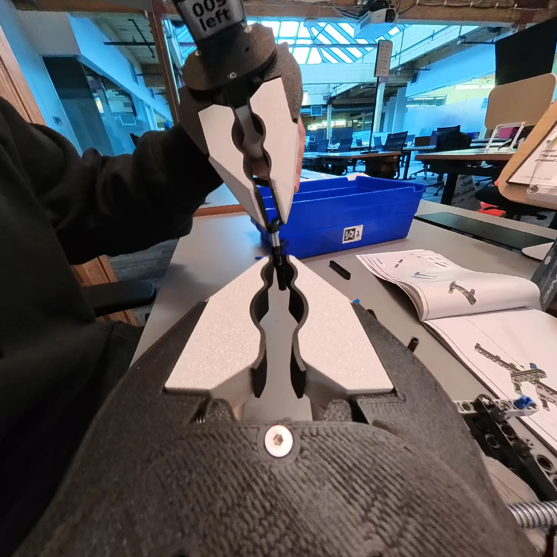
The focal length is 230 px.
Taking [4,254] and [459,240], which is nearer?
[4,254]

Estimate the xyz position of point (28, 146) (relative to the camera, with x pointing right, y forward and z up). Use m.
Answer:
(-0.262, 0.245, 0.139)

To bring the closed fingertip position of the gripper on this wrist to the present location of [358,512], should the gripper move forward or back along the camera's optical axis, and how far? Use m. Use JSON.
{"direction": "back", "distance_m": 0.112}

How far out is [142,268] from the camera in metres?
2.005

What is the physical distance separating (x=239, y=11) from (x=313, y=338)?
9.26 inches

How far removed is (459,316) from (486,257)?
0.208 metres

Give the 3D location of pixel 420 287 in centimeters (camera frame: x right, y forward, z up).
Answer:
(16.2, 26.5, -1.0)

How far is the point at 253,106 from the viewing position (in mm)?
161

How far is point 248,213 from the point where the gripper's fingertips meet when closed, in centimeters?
3.4

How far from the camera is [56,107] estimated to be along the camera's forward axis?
11.844 ft

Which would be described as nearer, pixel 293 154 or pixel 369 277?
pixel 293 154

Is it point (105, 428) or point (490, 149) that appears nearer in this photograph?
point (105, 428)

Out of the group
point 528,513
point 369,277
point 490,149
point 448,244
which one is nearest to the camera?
point 528,513

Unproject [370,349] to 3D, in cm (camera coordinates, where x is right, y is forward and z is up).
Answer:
(3.0, 7.5, -2.3)

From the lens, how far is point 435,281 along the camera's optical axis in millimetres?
283

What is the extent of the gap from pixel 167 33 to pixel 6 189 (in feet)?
19.719

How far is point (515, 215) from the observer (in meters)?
1.842

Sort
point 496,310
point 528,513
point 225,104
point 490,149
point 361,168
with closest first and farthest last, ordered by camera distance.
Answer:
point 528,513 < point 225,104 < point 496,310 < point 490,149 < point 361,168

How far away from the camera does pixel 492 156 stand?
57.74 inches

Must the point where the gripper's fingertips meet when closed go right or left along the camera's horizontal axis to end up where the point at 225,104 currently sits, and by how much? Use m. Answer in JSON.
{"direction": "left", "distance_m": 0.039}

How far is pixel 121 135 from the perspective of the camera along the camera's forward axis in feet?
15.779

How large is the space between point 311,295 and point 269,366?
0.466ft

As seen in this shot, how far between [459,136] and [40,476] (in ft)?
16.322

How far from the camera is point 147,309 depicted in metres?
1.371

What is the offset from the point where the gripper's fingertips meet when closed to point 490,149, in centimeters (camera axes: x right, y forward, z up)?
(143.6, 143.3, 86.3)

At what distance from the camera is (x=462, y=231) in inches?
19.54

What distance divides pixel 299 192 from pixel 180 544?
23.28 inches
